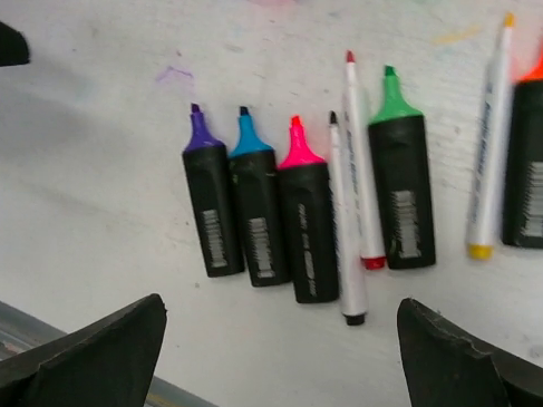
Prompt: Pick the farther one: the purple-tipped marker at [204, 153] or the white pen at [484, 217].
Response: The purple-tipped marker.

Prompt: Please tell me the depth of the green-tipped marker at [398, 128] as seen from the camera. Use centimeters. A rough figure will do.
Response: Approx. 21 cm.

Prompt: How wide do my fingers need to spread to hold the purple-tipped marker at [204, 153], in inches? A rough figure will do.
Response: Approx. 1 in.

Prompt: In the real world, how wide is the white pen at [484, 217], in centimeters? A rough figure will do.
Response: Approx. 1 cm.

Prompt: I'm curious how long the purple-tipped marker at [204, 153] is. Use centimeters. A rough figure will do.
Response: Approx. 10 cm.

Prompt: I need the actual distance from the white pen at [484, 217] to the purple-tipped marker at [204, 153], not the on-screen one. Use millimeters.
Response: Approx. 149 mm.

